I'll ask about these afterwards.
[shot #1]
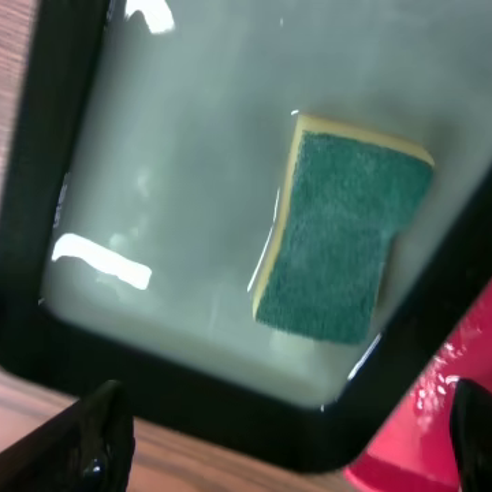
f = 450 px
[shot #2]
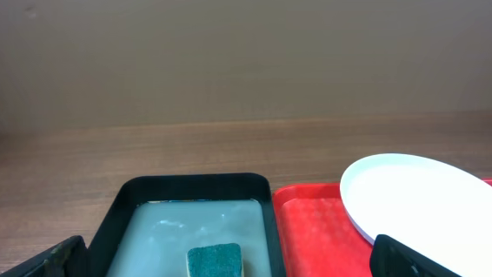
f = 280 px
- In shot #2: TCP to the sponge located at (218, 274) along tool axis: 11 cm.
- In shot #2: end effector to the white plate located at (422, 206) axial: 21 cm.
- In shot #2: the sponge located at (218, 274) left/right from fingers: Left 1 cm.
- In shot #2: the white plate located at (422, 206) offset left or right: Right 24 cm.
